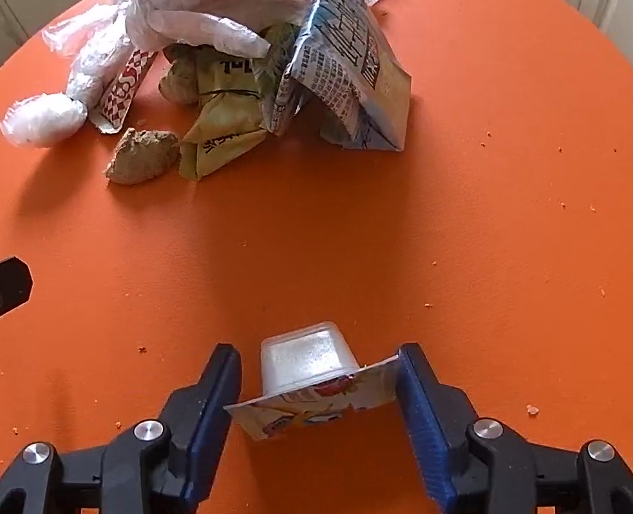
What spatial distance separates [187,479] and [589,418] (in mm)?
125

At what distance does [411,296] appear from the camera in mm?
132

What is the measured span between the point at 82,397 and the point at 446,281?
14.2cm

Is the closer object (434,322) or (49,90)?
(434,322)

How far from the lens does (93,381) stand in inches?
5.07

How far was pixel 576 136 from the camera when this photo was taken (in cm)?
15.3

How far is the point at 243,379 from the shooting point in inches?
4.91

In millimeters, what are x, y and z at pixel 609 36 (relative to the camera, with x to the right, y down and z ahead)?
(676, -504, 621)

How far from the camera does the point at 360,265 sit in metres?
0.14

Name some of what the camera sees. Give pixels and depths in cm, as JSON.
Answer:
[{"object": "yellow wrapper", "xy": [221, 131], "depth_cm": 15.0}, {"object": "blue-white pack", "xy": [349, 79], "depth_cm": 11.9}, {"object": "peeled printed lid", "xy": [315, 405], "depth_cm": 10.5}]

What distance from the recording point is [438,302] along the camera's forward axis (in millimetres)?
130

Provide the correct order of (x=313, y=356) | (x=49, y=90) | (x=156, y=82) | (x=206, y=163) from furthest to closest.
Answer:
(x=49, y=90) > (x=156, y=82) > (x=206, y=163) > (x=313, y=356)

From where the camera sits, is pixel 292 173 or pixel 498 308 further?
pixel 292 173

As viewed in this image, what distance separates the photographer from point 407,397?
0.318 feet

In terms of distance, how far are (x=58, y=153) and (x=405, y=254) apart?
0.20 meters

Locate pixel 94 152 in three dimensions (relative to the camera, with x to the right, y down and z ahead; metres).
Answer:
(-0.118, -0.055, 0.183)

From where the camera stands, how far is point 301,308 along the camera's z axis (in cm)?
13.4

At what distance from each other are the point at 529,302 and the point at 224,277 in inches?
4.32
